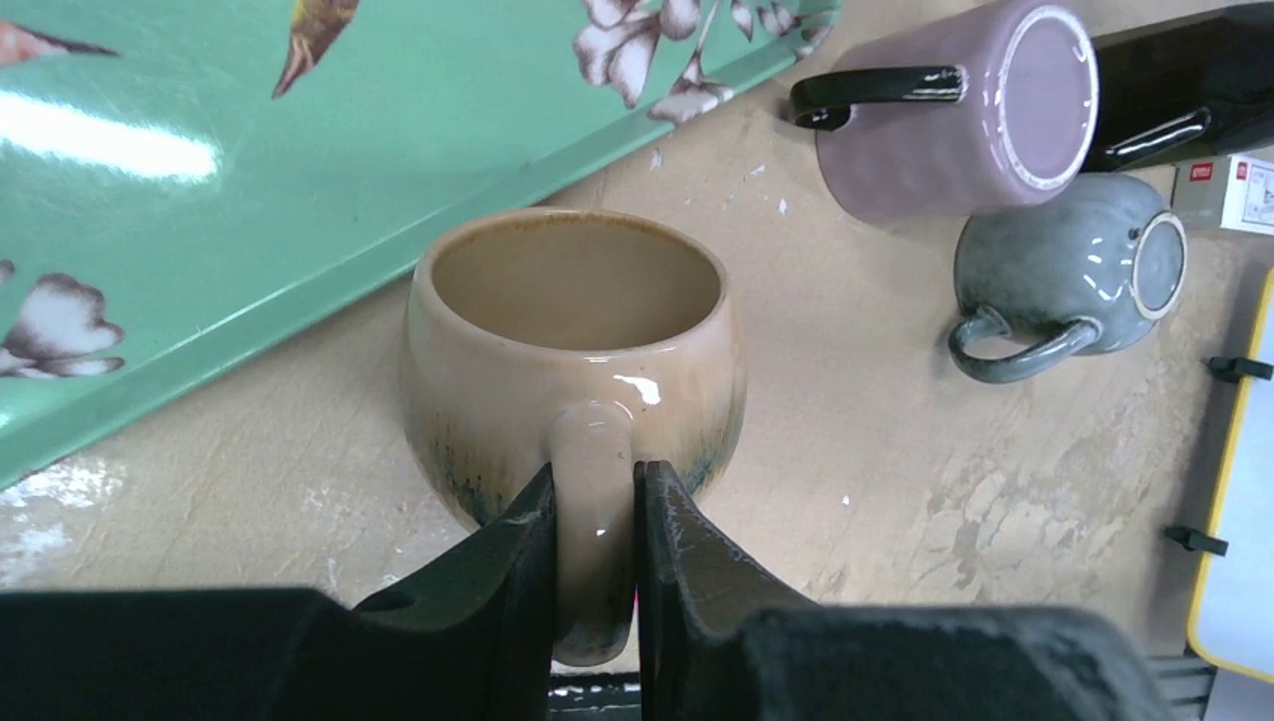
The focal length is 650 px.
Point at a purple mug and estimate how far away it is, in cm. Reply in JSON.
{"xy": [948, 111], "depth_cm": 24.9}
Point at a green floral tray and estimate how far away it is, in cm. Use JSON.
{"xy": [250, 143], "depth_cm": 19.6}
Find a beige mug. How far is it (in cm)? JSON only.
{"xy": [577, 364], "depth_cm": 14.3}
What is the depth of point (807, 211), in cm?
31.4
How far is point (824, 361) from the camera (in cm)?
33.4
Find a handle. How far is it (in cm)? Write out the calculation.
Pixel: (825, 96)
Opposite edges: (793, 109), (964, 71)
Apparent size = sqrt((964 - 793)**2 + (109 - 71)**2) = 175 px
True size ~ 6.6 cm
Distance from the camera = focal length * true size / apparent size = 650 * 6.6 / 175 = 24.5 cm
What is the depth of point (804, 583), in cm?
35.1
